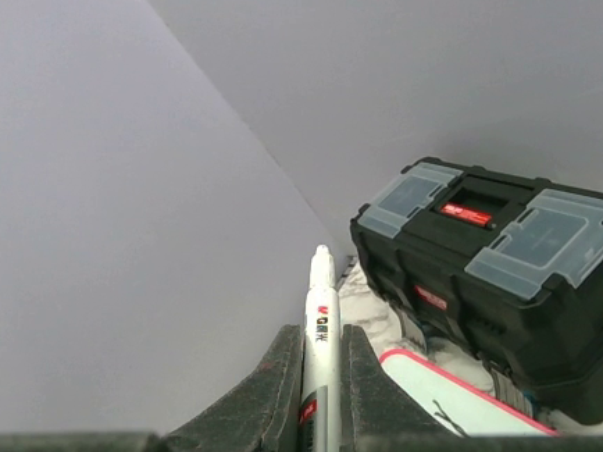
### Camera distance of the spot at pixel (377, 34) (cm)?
77.5 centimetres.

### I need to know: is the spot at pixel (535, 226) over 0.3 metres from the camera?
Yes.

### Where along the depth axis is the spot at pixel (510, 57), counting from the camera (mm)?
686 millimetres.

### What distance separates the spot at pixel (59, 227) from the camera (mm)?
829 millimetres.

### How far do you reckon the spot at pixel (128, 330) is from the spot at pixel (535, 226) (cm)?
62.8 centimetres.

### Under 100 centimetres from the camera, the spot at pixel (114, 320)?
Yes.

